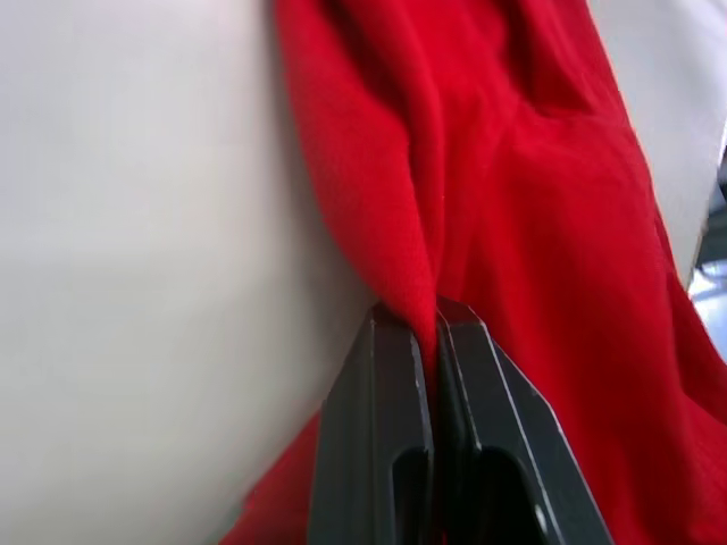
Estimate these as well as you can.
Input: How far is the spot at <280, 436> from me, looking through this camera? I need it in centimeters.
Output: The camera is 8.5cm from the spot at <280, 436>.
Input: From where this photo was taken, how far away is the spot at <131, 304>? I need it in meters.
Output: Close to 0.081m.
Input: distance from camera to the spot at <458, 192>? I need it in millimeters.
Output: I'd say 105mm.
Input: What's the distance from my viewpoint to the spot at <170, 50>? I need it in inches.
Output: Its depth is about 3.8in.
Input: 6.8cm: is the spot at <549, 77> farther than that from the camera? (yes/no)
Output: yes
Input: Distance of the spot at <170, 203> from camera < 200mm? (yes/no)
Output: yes
